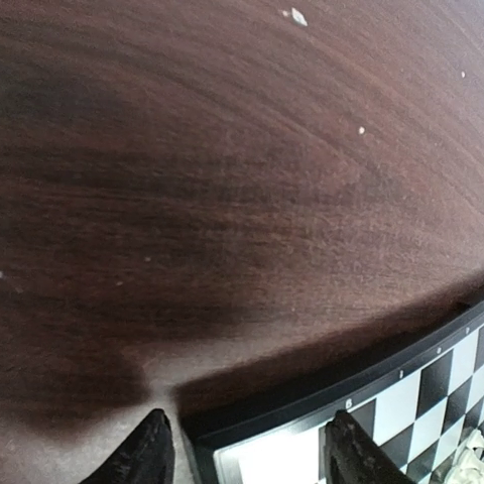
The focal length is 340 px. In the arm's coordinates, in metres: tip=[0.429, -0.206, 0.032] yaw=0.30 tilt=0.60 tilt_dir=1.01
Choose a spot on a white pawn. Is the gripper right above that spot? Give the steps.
White pawn: at (475, 441)
Where the gripper would land: (218, 396)
Offset right in the image ≈ 0.195 m
Offset up in the image ≈ -0.095 m
Image right, in the arm's axes = (cos(yaw), sin(yaw)) = (cos(0.30), sin(0.30)) = (0.955, 0.296)
Image up, in the arm's axes = (-sin(yaw), cos(yaw)) = (-0.296, 0.955)
Move = offset right × image right + offset up × image up = 0.195 × (0.955, 0.296) + (-0.095) × (-0.296, 0.955) = (0.214, -0.033) m
Goal = tip + move = (0.429, -0.206) + (0.214, -0.033) = (0.643, -0.239) m
Length of the move = √(0.214² + (-0.033)²) = 0.217 m
Lined up (within 0.02 m)? 0.217 ≥ 0.02, so no
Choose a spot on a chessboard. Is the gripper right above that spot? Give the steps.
Chessboard: at (440, 387)
Where the gripper would land: (218, 396)
Offset right in the image ≈ 0.118 m
Offset up in the image ≈ -0.023 m (measured parallel to the ground, though from here the point appears above the landing spot)
Image right, in the arm's axes = (cos(yaw), sin(yaw)) = (cos(0.30), sin(0.30)) = (0.955, 0.296)
Image up, in the arm's axes = (-sin(yaw), cos(yaw)) = (-0.296, 0.955)
Move = offset right × image right + offset up × image up = 0.118 × (0.955, 0.296) + (-0.023) × (-0.296, 0.955) = (0.119, 0.013) m
Goal = tip + move = (0.429, -0.206) + (0.119, 0.013) = (0.548, -0.193) m
Length of the move = √(0.119² + 0.013²) = 0.120 m
Lined up (within 0.02 m)? 0.120 ≥ 0.02, so no
